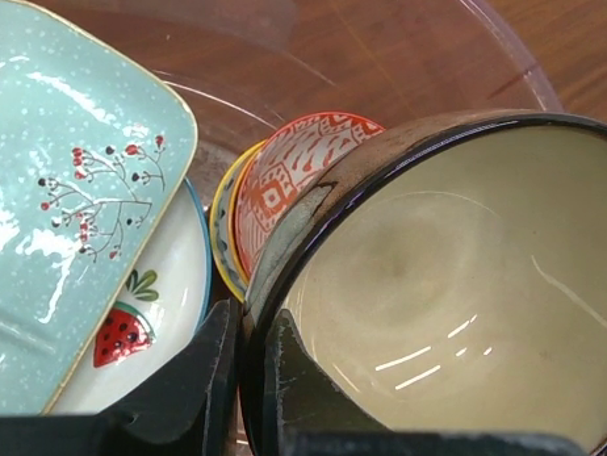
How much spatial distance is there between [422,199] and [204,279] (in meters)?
0.148

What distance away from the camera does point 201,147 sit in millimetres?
356

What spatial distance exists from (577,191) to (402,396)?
0.090 m

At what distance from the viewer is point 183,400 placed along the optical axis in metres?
0.079

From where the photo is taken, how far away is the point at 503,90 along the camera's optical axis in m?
0.258

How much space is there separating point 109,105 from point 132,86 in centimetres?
1.7

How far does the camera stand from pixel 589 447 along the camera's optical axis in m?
0.168

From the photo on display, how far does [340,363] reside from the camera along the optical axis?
0.585ft

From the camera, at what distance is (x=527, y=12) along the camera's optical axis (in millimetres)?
475

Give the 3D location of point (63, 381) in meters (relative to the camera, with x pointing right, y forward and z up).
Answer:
(-0.119, 0.248, -0.076)

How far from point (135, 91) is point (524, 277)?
8.09 inches

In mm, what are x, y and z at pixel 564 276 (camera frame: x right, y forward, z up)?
(91, 180, -17)

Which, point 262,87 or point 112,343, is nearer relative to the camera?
point 112,343

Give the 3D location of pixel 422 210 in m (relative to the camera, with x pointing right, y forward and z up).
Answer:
(0.042, 0.183, 0.006)

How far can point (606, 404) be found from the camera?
0.554 feet

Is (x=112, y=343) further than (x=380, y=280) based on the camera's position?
Yes

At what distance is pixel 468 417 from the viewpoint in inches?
7.33

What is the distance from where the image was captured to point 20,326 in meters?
0.251

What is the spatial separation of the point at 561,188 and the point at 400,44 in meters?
0.297

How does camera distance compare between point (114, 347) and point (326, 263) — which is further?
point (114, 347)

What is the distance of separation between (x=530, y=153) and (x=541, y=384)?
3.29 inches

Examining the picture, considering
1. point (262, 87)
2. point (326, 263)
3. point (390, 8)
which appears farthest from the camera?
point (390, 8)

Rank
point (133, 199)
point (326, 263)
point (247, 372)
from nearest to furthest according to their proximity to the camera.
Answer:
1. point (247, 372)
2. point (326, 263)
3. point (133, 199)
